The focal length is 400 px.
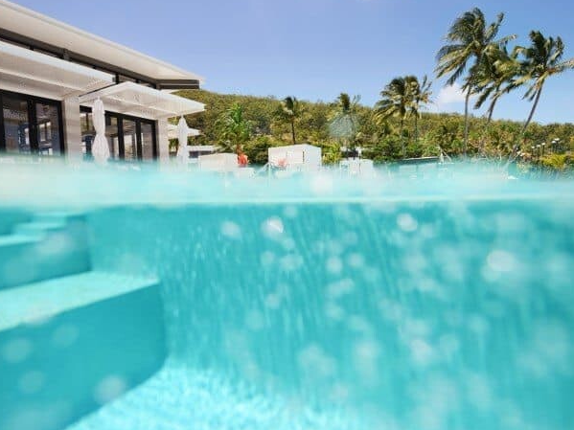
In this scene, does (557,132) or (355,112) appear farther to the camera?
(557,132)

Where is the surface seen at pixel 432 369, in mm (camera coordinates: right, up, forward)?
(1216, -1294, 3411)

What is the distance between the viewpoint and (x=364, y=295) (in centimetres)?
373

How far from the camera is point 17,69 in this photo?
829 cm

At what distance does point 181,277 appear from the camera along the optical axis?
4517 mm

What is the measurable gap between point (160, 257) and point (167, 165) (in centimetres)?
936

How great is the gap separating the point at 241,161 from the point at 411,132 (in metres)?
51.4

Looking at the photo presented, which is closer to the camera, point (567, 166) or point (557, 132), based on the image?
point (567, 166)

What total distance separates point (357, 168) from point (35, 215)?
8.41 m

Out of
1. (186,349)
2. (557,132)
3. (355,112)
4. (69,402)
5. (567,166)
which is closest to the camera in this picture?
(69,402)

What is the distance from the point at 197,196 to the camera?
561cm

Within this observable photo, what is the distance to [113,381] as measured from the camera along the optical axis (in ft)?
12.2

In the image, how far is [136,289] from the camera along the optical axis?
13.0 feet

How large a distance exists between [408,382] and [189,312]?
236cm

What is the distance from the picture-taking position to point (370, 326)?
145 inches

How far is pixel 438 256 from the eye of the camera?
3.46m

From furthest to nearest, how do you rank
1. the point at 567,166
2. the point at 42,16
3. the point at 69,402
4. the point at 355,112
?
1. the point at 355,112
2. the point at 567,166
3. the point at 42,16
4. the point at 69,402

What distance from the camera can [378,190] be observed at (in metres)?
5.84

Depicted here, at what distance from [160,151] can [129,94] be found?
494 centimetres

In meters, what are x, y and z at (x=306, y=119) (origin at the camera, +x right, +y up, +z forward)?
(2.69, 13.84, 57.24)

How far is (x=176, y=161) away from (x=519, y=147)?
5605 cm

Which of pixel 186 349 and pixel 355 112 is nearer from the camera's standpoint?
pixel 186 349

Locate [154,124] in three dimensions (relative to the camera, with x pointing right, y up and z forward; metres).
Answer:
(-5.31, 3.61, 15.53)
